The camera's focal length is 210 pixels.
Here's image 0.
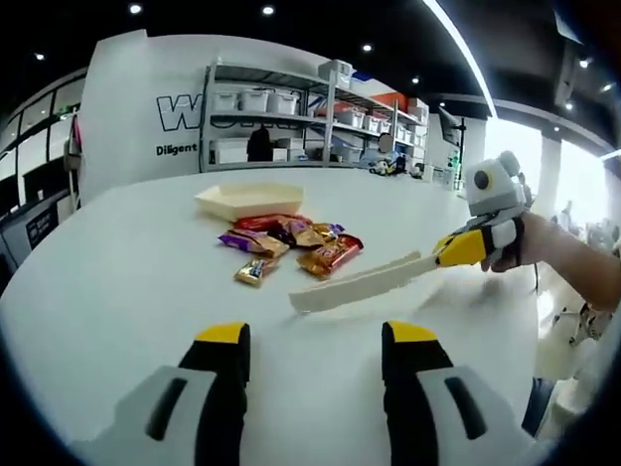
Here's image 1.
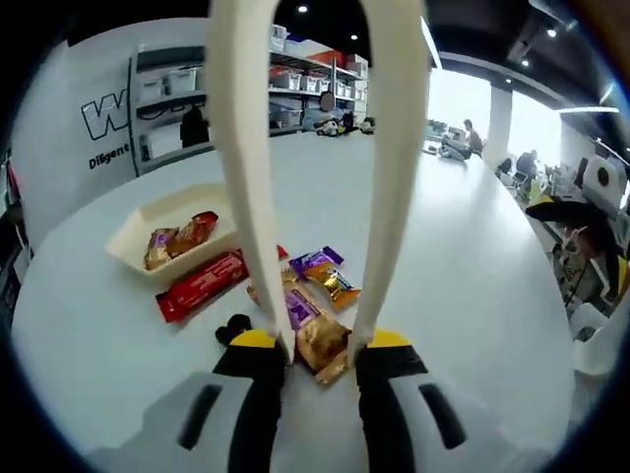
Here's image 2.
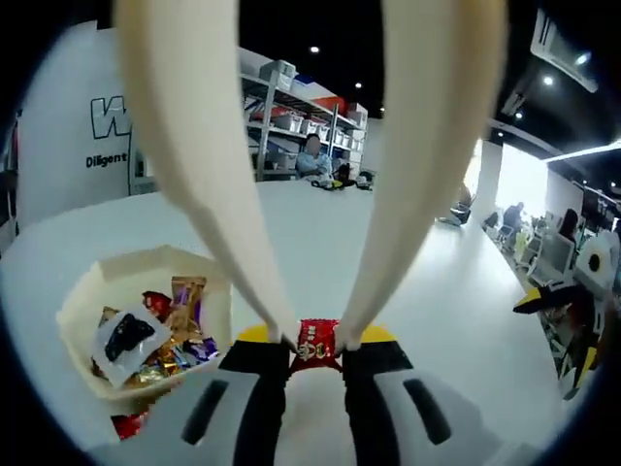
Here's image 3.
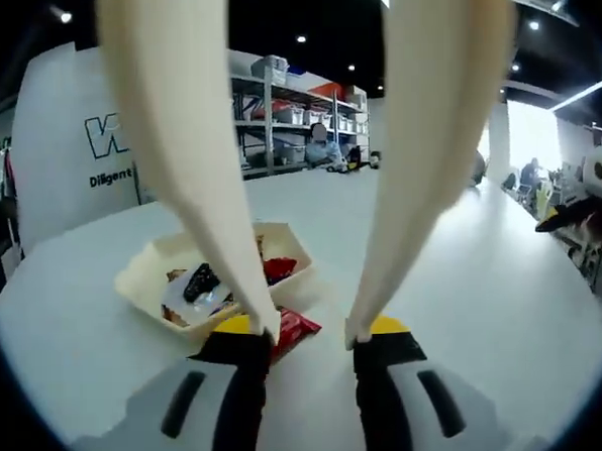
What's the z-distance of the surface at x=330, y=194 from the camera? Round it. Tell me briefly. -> I'd say 0.6 metres.
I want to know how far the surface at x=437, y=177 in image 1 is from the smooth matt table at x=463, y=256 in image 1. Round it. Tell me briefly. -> Close to 0.3 metres.
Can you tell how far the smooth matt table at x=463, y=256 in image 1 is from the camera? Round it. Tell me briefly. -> The camera is 0.2 metres from the smooth matt table at x=463, y=256 in image 1.
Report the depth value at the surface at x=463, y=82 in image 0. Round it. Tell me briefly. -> 2.5 metres from the camera.
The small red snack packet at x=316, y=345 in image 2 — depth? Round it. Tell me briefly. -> That's 0.1 metres.
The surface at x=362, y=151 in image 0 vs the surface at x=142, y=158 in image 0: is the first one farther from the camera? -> yes
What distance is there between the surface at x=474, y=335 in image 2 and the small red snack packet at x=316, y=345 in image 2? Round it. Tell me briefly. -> Looks like 0.2 metres.
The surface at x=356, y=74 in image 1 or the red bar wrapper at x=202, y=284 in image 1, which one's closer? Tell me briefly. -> Should be the red bar wrapper at x=202, y=284 in image 1.
